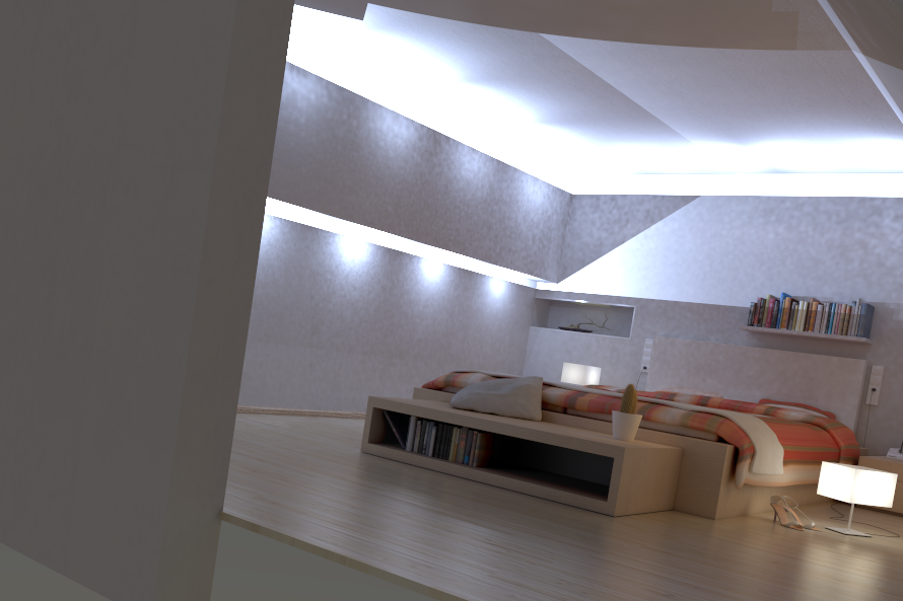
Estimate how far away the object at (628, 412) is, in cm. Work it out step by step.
Opposite edges: (629, 383), (629, 442)
True size ≈ 28.0 cm
Apparent size = 442 - 383 = 59 px
Focal length ≈ 900 px
Depth = focal length · true size / apparent size = 900 · 28.0 / 59 = 427.1 cm
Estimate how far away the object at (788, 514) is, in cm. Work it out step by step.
Opposite edges: (776, 495), (793, 529)
True size ≈ 18.4 cm
Apparent size = √((793 - 776)² + (529 - 495)²) = 38 px
Depth = focal length · true size / apparent size = 900 · 18.4 / 38 = 435.8 cm
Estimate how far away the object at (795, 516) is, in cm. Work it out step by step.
Opposite edges: (772, 495), (804, 530)
True size ≈ 23.4 cm
Apparent size = √((804 - 772)² + (530 - 495)²) = 47 px
Depth = focal length · true size / apparent size = 900 · 23.4 / 47 = 448.1 cm
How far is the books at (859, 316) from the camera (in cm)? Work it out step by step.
Opposite edges: (860, 299), (860, 337)
True size ≈ 28.4 cm
Apparent size = 337 - 299 = 38 px
Depth = focal length · true size / apparent size = 900 · 28.4 / 38 = 672.6 cm
